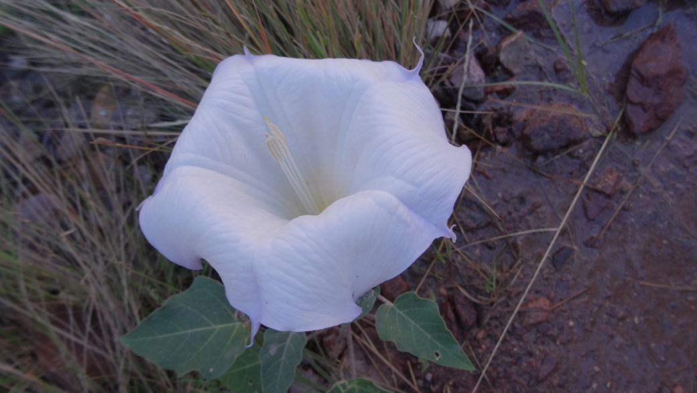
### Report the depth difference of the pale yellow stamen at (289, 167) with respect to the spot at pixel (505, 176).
-10.0 centimeters.

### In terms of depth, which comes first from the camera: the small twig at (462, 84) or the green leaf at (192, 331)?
The green leaf.

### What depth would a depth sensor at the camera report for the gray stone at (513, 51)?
35.9 centimeters.

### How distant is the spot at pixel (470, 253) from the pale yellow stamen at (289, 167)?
13.9 centimeters.

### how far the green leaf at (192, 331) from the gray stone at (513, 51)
24.5 centimeters.

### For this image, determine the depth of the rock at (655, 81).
33.0 centimeters.

